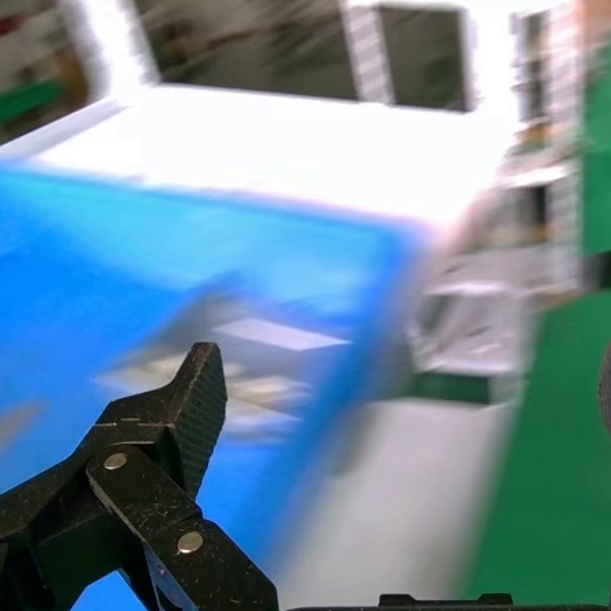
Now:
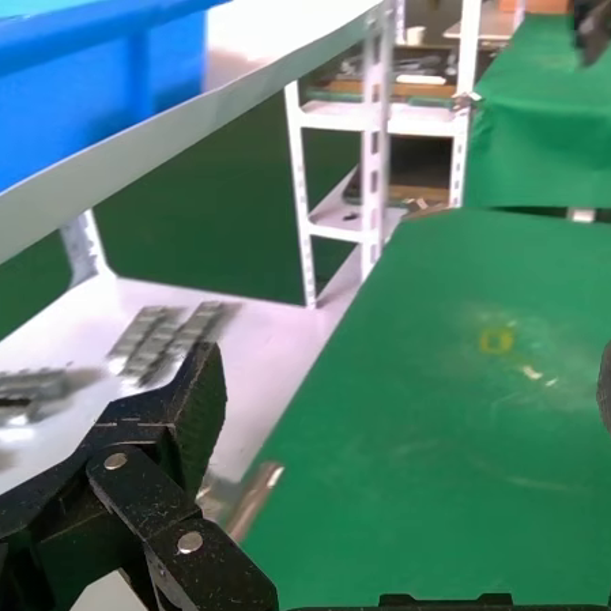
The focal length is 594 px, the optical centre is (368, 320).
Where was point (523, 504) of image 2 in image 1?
out of view
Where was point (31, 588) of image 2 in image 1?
on the gripper
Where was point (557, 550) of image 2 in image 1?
out of view
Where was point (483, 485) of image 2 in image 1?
out of view
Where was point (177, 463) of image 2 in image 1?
on the gripper
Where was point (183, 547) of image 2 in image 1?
on the gripper
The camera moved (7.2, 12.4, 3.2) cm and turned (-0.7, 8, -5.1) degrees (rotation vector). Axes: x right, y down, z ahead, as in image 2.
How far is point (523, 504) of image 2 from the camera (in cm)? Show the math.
In image 1: out of view, so can't triangulate
Estimated depth ≈ 42.7 cm
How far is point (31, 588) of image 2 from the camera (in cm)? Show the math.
In image 1: it moves with the camera, so can't triangulate
Estimated depth ≈ 9.5 cm
